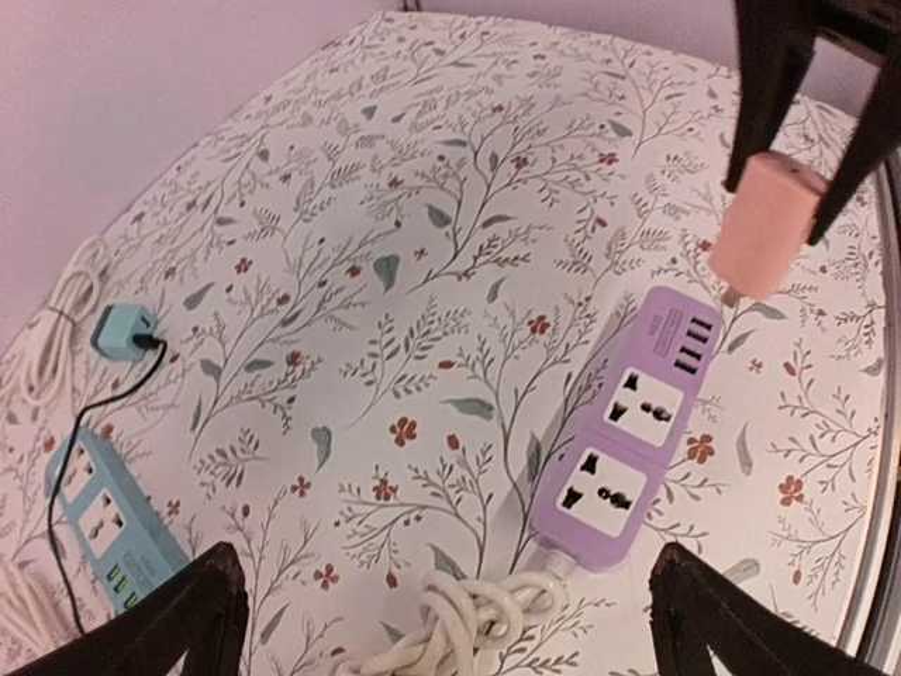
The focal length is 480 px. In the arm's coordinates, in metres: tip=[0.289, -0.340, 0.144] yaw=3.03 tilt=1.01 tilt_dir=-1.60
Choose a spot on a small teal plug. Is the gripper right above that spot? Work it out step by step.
Small teal plug: at (120, 323)
Where the gripper would land: (481, 593)
Error right in the image ~ -0.274 m
Error up in the image ~ 0.172 m
Image right, in the arm's axes = (cos(yaw), sin(yaw)) = (cos(3.03), sin(3.03)) = (-0.994, 0.111)
Image up, in the arm's axes = (-sin(yaw), cos(yaw)) = (-0.111, -0.994)
Move = error right * image right + error up * image up = -0.274 * (-0.994, 0.111) + 0.172 * (-0.111, -0.994) = (0.253, -0.201) m
New position = tip + move = (0.289, -0.340) + (0.253, -0.201) = (0.542, -0.541) m
Length of the move = sqrt(0.253**2 + (-0.201)**2) = 0.323 m
Lined up (within 0.02 m)? 0.323 >= 0.02, so no
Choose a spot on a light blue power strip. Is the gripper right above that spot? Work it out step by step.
Light blue power strip: at (130, 548)
Where the gripper would land: (481, 593)
Error right in the image ~ -0.199 m
Error up in the image ~ 0.006 m
Image right, in the arm's axes = (cos(yaw), sin(yaw)) = (cos(3.03), sin(3.03)) = (-0.994, 0.111)
Image up, in the arm's axes = (-sin(yaw), cos(yaw)) = (-0.111, -0.994)
Move = error right * image right + error up * image up = -0.199 * (-0.994, 0.111) + 0.006 * (-0.111, -0.994) = (0.197, -0.028) m
New position = tip + move = (0.289, -0.340) + (0.197, -0.028) = (0.486, -0.368) m
Length of the move = sqrt(0.197**2 + (-0.028)**2) = 0.199 m
Lined up (within 0.02 m)? 0.199 >= 0.02, so no
